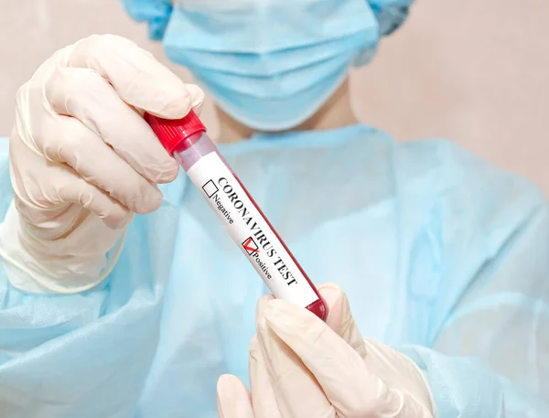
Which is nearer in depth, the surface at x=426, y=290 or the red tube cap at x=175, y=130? The red tube cap at x=175, y=130
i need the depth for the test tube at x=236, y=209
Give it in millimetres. About 369 mm
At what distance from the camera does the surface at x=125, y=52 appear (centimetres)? About 39.4 cm
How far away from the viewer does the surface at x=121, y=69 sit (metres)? About 0.390 m
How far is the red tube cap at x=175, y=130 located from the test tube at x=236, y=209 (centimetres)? About 4.1 cm
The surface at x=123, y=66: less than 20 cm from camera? No
